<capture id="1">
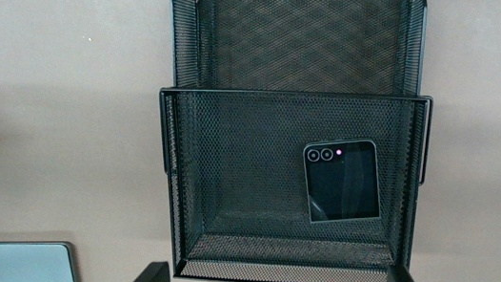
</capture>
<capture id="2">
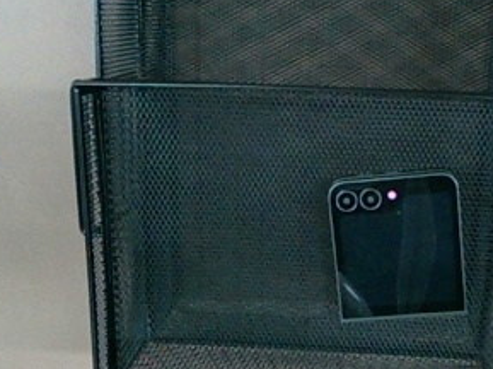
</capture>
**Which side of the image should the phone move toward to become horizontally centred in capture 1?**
left

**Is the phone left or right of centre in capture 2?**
right

